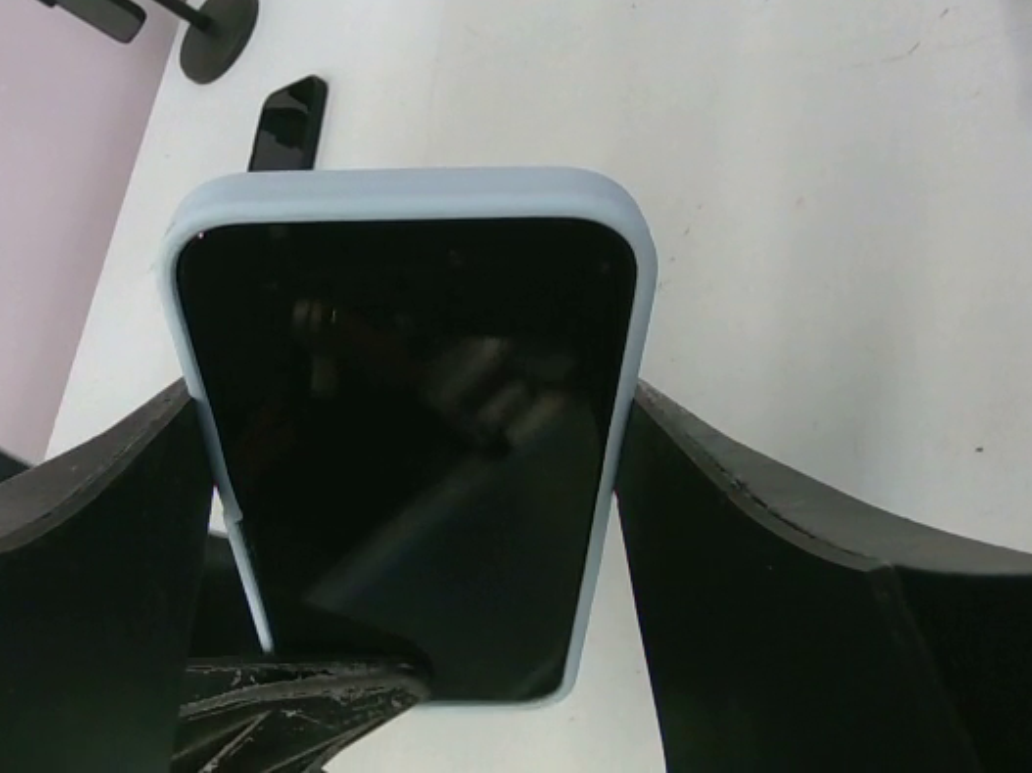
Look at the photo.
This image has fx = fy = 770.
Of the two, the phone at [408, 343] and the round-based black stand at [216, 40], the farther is the round-based black stand.
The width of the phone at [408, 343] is 3in.
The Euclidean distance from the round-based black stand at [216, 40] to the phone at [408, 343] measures 29in.
